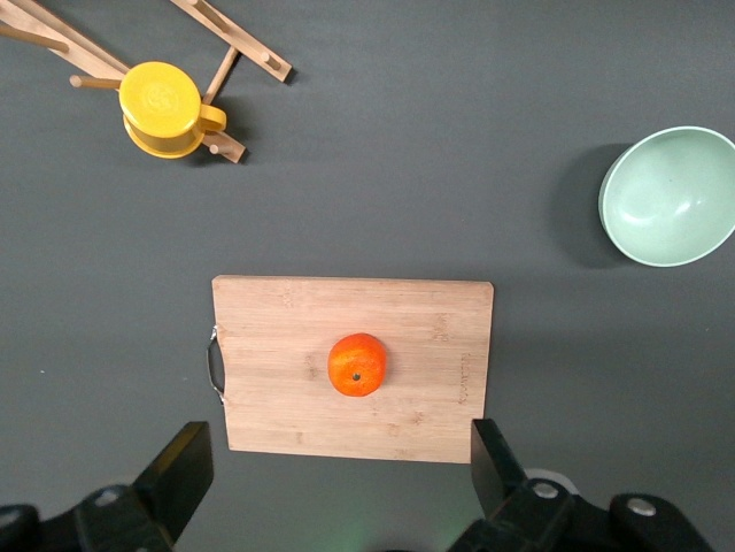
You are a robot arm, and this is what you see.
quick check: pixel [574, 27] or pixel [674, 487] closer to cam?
pixel [574, 27]
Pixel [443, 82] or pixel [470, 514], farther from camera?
pixel [470, 514]
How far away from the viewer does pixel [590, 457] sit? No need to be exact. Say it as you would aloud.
fifty-seven centimetres
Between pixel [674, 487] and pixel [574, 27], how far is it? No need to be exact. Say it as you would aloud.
fifty-seven centimetres
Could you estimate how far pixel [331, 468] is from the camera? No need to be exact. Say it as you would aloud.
sixty centimetres
